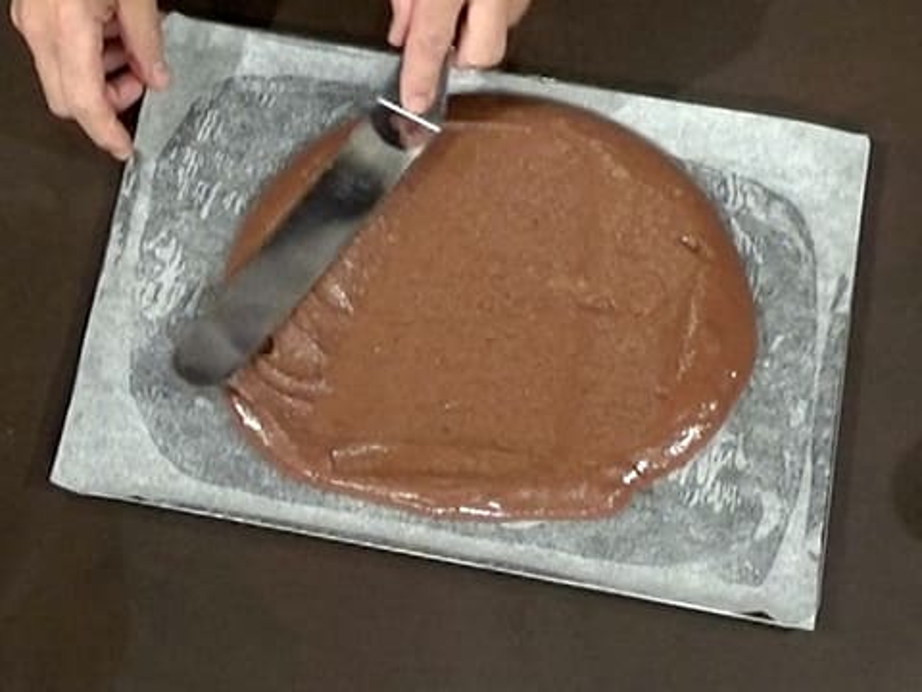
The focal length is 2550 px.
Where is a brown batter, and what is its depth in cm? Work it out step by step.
Position in the image: (508, 323)
Opposite edges: (235, 404), (738, 258)
Apparent size = sqrt((738 - 235)^2 + (404 - 258)^2) = 524 px
Real size: about 27.8 cm
Distance from the camera = focal length * real size / apparent size = 2550 * 27.8 / 524 = 135.3 cm
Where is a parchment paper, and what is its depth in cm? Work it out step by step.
Position in the image: (640, 546)
Opposite edges: (104, 264), (836, 408)
Apparent size = sqrt((836 - 104)^2 + (408 - 264)^2) = 746 px
Real size: about 40.0 cm
Distance from the camera = focal length * real size / apparent size = 2550 * 40.0 / 746 = 136.7 cm
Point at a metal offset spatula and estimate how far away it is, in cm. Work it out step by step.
Position in the image: (308, 239)
Opposite edges: (189, 381), (446, 58)
Apparent size = sqrt((446 - 189)^2 + (381 - 58)^2) = 413 px
Real size: about 21.8 cm
Distance from the camera = focal length * real size / apparent size = 2550 * 21.8 / 413 = 134.6 cm
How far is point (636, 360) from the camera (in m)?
1.351
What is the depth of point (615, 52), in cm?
141.5
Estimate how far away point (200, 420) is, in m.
1.365
